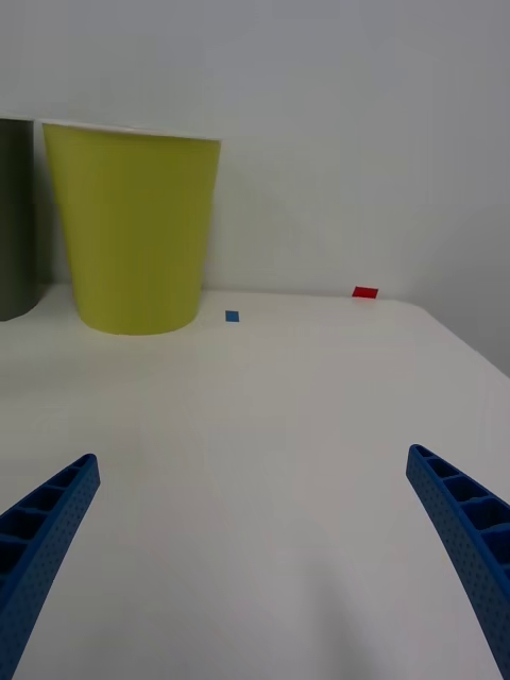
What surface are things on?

A plain white surface

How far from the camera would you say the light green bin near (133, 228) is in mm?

Approx. 451 millimetres.

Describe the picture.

Between two blue gripper fingers, a white surface holds a yellow-green container, part of a dark gray one at the left edge, and small blue and red patches near a pale wall.

